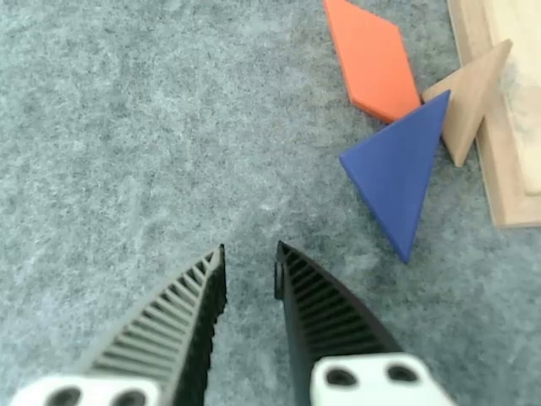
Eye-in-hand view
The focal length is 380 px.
Report the point-to-point distance between the tan triangle at (x=470, y=97) and the blue triangle at (x=401, y=171).
A. 0.6 centimetres B. 2.1 centimetres C. 1.1 centimetres D. 3.9 centimetres
D.
Depth of point (x=117, y=52) from the viewer?
A. 17.3 centimetres B. 10.4 centimetres
A.
What's the depth to the orange parallelogram at (x=371, y=57)?
A. 34.4 centimetres B. 23.2 centimetres C. 15.6 centimetres
C.
In the actual world, the orange parallelogram at (x=371, y=57) is how far from point (x=464, y=26)?
A. 4.4 centimetres B. 9.4 centimetres
A.
Estimate depth: the tan triangle at (x=470, y=97).
A. 31.0 centimetres B. 14.6 centimetres C. 6.8 centimetres
B.
